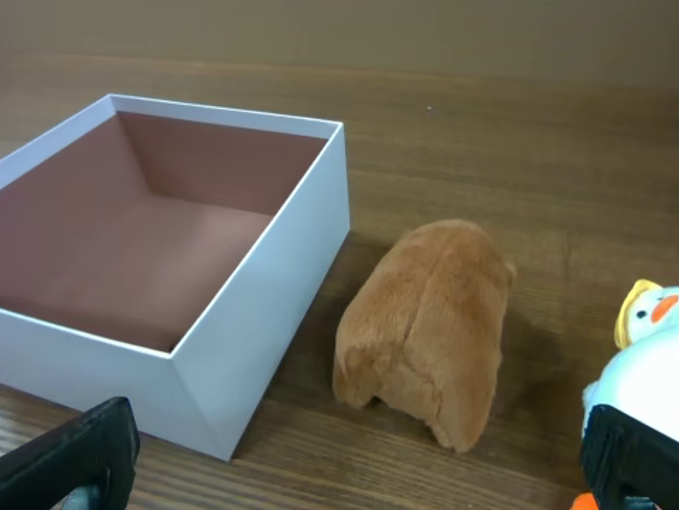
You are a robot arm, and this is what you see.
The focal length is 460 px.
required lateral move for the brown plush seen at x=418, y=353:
right
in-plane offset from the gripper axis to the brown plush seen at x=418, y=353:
right 0.021 meters, down 0.049 meters
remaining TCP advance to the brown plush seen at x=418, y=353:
0.089 meters
